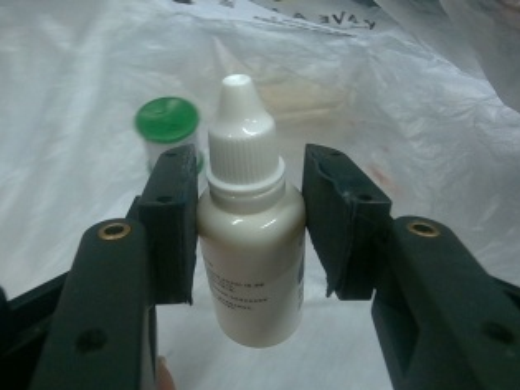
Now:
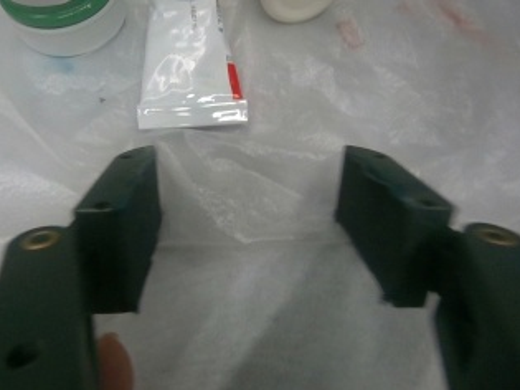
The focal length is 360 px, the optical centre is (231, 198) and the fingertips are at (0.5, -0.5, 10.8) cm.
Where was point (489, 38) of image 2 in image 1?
[398, 189]
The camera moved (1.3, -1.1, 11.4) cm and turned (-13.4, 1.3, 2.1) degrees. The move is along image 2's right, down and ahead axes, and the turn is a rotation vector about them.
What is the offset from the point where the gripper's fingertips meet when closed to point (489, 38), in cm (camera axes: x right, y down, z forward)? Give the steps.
In image 1: (398, 189)
Lens distortion: small
Corrected for the turn = (398, 189) rotated by (13.4, -1.3, -2.1) degrees = (392, 97)
Parallax in x = 392 − 489 = -97 px
Pixels from centre = 392 − 231 = 161 px
Depth = (focal length × move right − pixels from centre × move ahead) ÷ parallax = (360 × 1.3 − 161 × 11.4) ÷ (-97) = (468 − 1835.4) ÷ (-97) = -1367.4 ÷ (-97) = 14.1 cm
Right of the camera = (x − centre x) × depth ÷ focal length = (489 − 231) × 14.1 ÷ 360 = 10.1 cm
Down from the camera = (y − centre y) × depth ÷ focal length = (38 − 198) × 14.1 ÷ 360 = -6.3 cm
From the fingertips = (right, down, depth) − fingertips = (10.1, -6.3, 14.1) − (0.5, -0.5, 10.8) = (9.6, -5.8, 3.3) cm
Between the fingers? no
